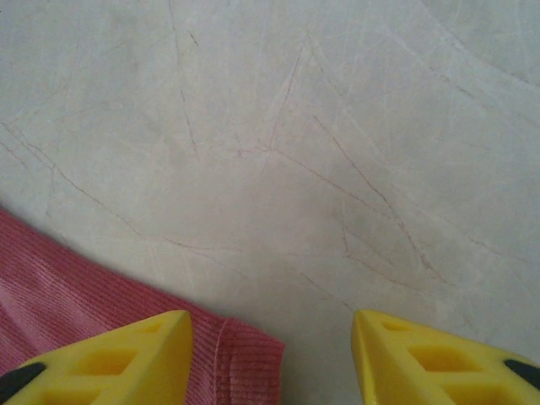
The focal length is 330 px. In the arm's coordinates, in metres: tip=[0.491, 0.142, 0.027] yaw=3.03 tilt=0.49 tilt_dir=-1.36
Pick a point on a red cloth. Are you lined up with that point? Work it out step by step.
Red cloth: at (61, 299)
Where the gripper would land: (277, 314)
Gap right in the image ≈ -0.079 m
Gap up in the image ≈ 0.001 m
Image right, in the arm's axes = (cos(yaw), sin(yaw)) = (cos(3.03), sin(3.03)) = (-0.994, 0.111)
Image up, in the arm's axes = (-sin(yaw), cos(yaw)) = (-0.111, -0.994)
Move = gap right × image right + gap up × image up = -0.079 × (-0.994, 0.111) + 0.001 × (-0.111, -0.994) = (0.078, -0.010) m
Target = tip + move = (0.491, 0.142) + (0.078, -0.010) = (0.569, 0.132) m
Distance to move = √(0.078² + (-0.010)²) = 0.079 m
Lined up (within 0.02 m)? 0.079 ≥ 0.02, so no
